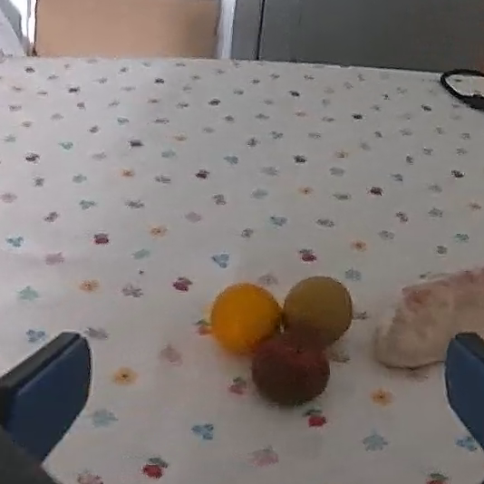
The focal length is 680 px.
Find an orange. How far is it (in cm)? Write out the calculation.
Position in the image: (246, 312)
Endpoints: (218, 341), (268, 291)
Size in pixels = sqrt((268 - 218)^2 + (341 - 291)^2) = 71 px
True size: about 2.5 cm
Distance = focal length * true size / size in pixels = 680 * 2.5 / 71 = 23.9 cm
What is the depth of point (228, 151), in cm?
36.4
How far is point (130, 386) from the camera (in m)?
0.218
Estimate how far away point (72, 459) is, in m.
0.188
